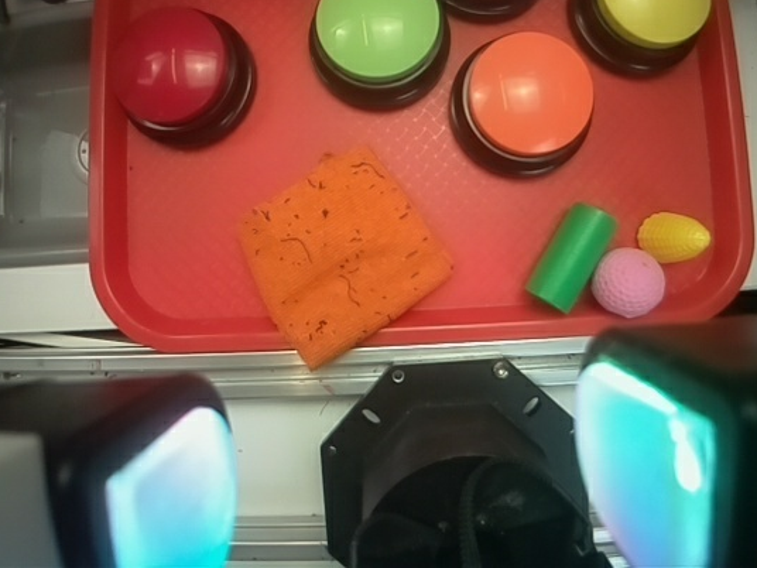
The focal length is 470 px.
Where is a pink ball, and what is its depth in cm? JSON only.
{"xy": [630, 281], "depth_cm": 26.0}
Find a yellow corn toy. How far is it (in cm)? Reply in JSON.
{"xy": [674, 236], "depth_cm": 26.6}
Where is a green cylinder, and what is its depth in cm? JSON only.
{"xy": [572, 256], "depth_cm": 26.7}
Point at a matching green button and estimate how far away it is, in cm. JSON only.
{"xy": [379, 27], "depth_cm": 26.2}
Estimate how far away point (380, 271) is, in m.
0.28
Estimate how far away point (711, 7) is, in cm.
27.2
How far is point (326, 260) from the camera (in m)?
0.27
